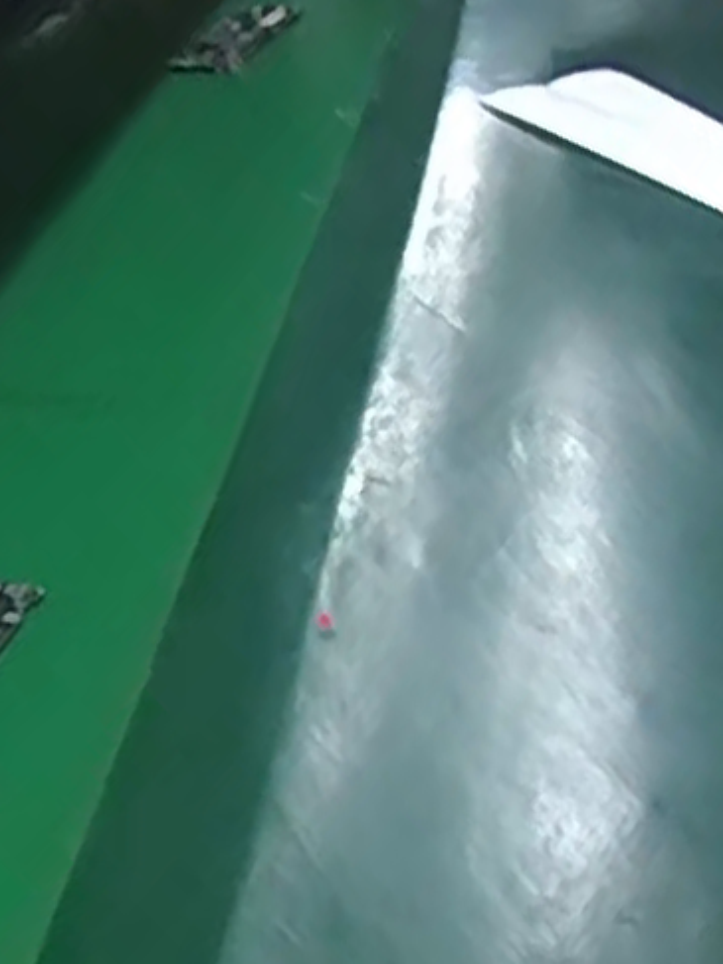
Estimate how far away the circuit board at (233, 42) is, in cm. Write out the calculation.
Edges: (167, 67), (299, 12)
Physical size ~ 9.0 cm
Size in pixels = sqrt((299 - 167)**2 + (67 - 12)**2) = 143 px
Focal length ~ 1280 px
Depth = focal length * physical size / size in pixels = 1280 * 9.0 / 143 = 80.6 cm
